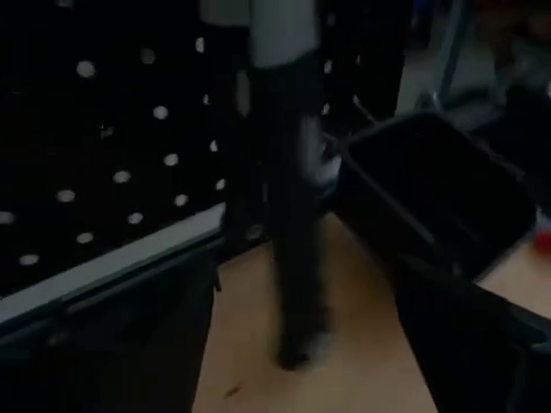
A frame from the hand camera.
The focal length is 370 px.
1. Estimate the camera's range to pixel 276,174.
about 113 mm
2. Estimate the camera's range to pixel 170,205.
about 254 mm
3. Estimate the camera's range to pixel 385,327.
about 241 mm
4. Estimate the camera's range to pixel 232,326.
about 244 mm
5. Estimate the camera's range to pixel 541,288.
about 263 mm
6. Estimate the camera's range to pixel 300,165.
about 112 mm
